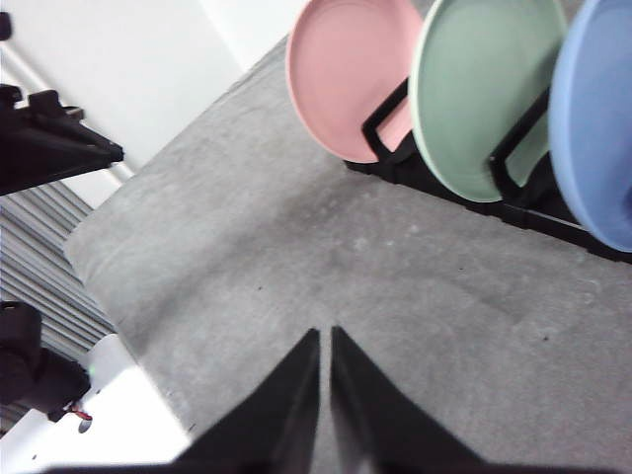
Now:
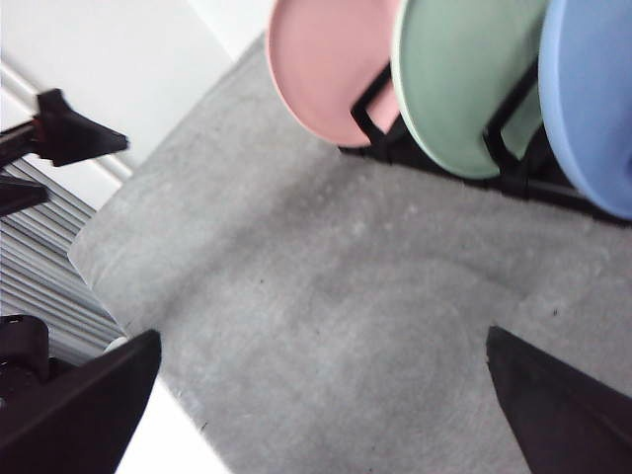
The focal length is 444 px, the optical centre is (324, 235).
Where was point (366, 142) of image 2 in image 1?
[373, 159]
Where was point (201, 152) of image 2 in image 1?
[208, 157]
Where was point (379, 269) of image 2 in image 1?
[378, 284]
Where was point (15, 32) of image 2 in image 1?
[31, 24]
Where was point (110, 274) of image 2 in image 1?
[106, 269]
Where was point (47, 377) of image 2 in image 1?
[37, 367]
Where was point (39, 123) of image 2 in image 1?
moved
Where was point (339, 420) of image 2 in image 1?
[328, 429]
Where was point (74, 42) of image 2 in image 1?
[88, 40]
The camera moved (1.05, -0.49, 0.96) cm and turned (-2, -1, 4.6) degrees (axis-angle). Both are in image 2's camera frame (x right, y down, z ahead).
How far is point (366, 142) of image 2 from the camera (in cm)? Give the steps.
In image 1: (373, 159)
Lens distortion: small
With the camera's turn undone = (373, 159) rotated by (2, 1, -4.6) degrees = (374, 139)
Disparity in x = 374 - 366 = 8 px, too small to triangulate
Estimated depth ~ 50.8 cm
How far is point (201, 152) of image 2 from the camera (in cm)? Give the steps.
In image 1: (208, 157)
Lens distortion: small
With the camera's turn undone = (208, 157) rotated by (2, 1, -4.6) degrees = (209, 151)
Disparity in x = 209 - 201 = 8 px, too small to triangulate
Estimated depth ~ 76.1 cm
